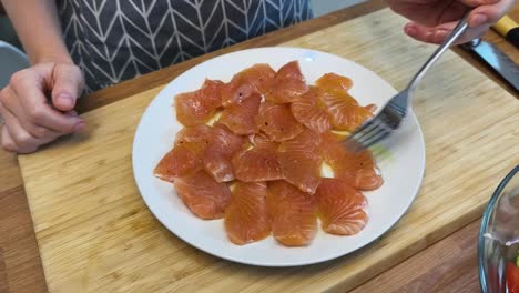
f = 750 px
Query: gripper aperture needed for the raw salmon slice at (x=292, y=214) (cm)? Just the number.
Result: 4.3
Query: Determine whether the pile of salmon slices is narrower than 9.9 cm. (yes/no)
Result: No
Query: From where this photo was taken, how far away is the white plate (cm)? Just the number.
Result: 64.5
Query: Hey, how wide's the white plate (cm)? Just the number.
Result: 26.6
